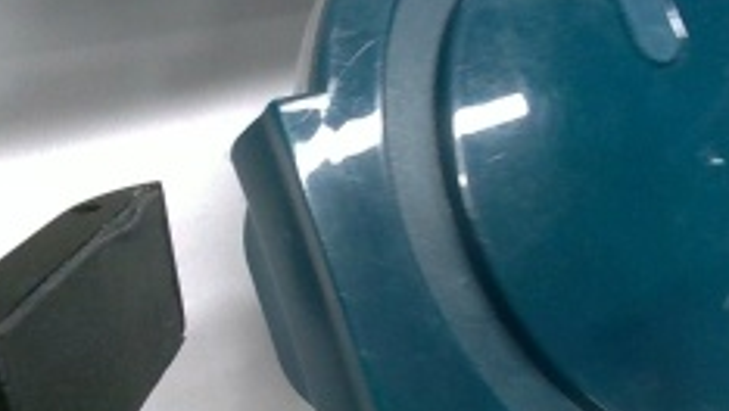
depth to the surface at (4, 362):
64 millimetres
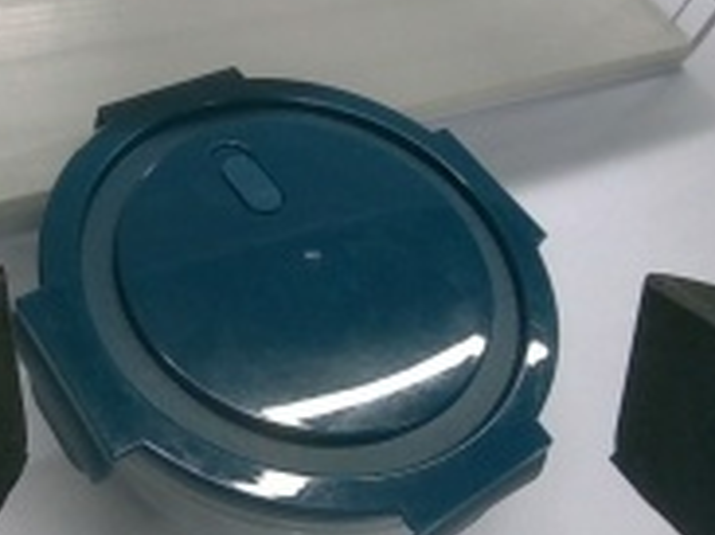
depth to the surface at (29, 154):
300 millimetres
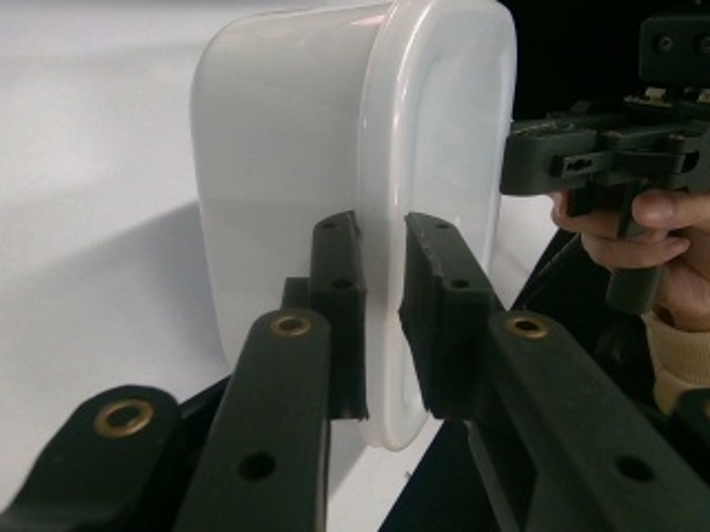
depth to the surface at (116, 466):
51 millimetres
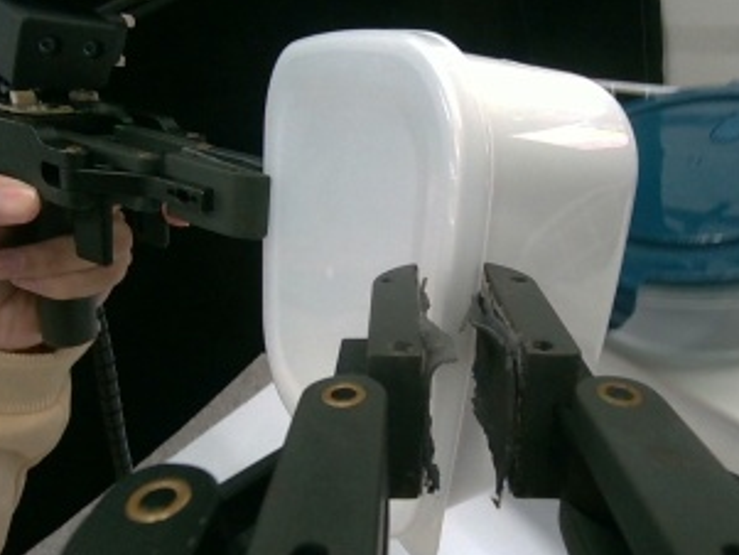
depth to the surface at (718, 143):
232 millimetres
